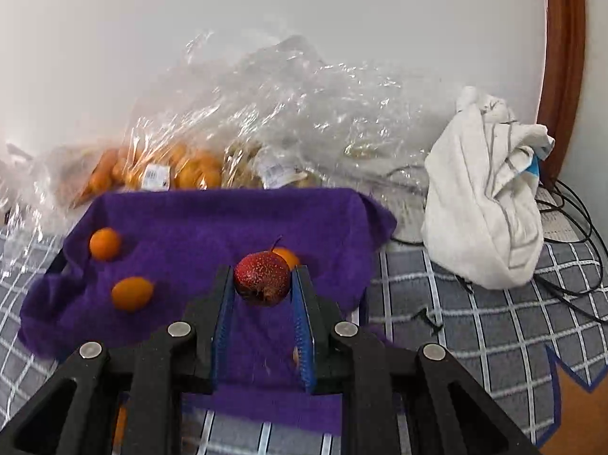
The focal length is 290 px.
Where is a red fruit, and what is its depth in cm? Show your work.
Location: (262, 274)
Opposite edges: (262, 251), (262, 304)
Size in pixels = 304 - 251 = 53 px
Real size ≈ 2.1 cm
Distance from the camera = focal length · real size / size in pixels = 290 · 2.1 / 53 = 11.5 cm
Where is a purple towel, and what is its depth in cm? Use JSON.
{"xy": [178, 237], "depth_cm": 32.1}
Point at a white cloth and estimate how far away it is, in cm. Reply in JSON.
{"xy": [481, 227], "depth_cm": 18.4}
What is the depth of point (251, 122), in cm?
38.4
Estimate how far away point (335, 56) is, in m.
0.361
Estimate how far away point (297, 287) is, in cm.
10.1
